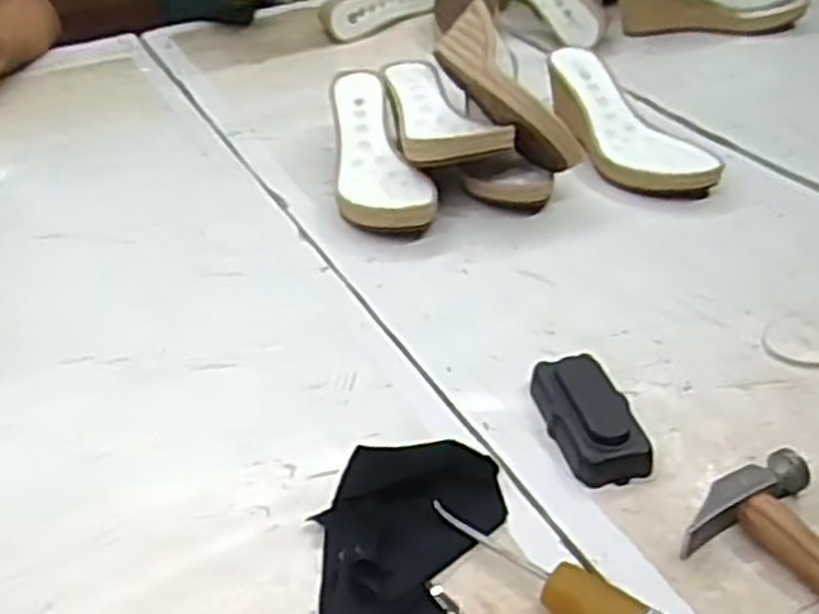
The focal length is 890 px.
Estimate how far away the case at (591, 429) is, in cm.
57.5
